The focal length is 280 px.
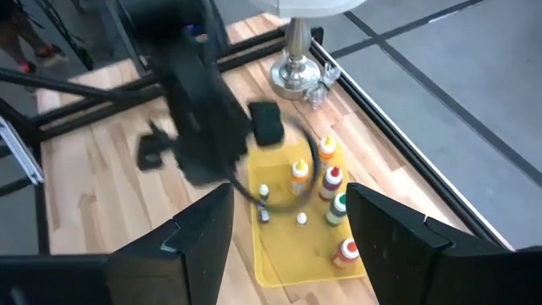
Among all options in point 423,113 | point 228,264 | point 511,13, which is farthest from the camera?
point 511,13

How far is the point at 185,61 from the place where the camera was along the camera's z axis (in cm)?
21.3

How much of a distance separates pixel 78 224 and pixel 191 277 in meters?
0.612

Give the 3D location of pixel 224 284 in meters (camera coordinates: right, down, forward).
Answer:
(-0.078, 0.236, 0.480)

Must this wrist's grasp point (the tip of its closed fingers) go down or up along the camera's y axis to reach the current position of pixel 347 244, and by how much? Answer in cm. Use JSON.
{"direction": "down", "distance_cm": 12.4}

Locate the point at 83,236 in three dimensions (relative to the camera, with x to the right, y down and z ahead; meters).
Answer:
(-0.361, 0.169, 0.529)

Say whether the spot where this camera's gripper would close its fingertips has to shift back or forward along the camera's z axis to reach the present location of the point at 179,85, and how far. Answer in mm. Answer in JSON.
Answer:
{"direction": "forward", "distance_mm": 96}

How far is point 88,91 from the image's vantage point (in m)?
0.604

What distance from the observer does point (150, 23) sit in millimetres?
222

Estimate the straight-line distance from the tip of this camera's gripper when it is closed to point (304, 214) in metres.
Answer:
0.402

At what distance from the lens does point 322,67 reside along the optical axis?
0.732 m

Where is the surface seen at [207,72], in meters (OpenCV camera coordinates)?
(-0.048, -0.059, 0.211)

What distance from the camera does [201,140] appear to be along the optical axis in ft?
0.753

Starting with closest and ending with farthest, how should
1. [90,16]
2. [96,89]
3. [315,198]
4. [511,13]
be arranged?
[315,198]
[96,89]
[90,16]
[511,13]

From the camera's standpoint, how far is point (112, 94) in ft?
2.110

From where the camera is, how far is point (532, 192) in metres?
1.426

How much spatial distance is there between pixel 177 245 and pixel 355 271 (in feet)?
1.612

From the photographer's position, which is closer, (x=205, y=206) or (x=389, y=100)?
(x=205, y=206)

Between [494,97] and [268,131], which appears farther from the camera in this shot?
[494,97]

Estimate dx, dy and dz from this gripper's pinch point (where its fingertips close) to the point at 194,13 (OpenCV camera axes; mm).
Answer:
(-74, -135, 124)

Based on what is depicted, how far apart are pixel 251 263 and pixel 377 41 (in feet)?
6.801

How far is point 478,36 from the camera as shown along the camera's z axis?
207.3 centimetres

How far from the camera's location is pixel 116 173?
0.600 metres

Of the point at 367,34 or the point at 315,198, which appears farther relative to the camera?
the point at 367,34

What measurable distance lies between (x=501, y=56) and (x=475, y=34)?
0.887ft

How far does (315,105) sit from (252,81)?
183 millimetres

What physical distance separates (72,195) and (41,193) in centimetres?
6.8
